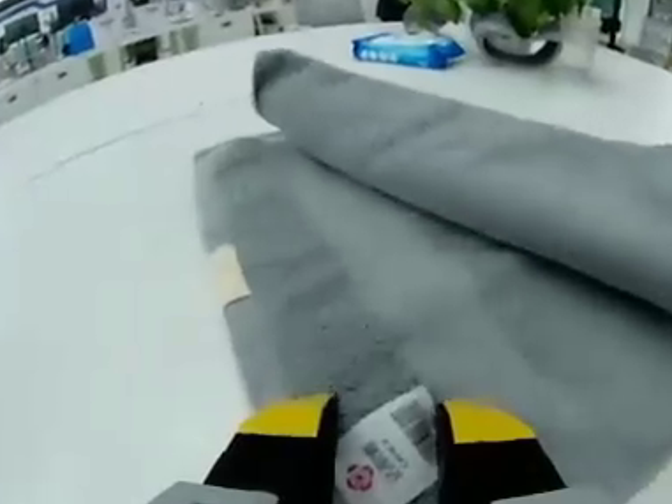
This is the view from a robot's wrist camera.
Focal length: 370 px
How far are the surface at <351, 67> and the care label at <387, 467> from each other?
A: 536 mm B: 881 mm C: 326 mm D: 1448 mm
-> A: 536 mm
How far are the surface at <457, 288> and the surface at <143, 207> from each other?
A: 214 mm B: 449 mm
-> A: 214 mm
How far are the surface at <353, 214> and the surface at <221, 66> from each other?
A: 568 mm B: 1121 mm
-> A: 568 mm
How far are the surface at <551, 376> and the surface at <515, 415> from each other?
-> 23 mm
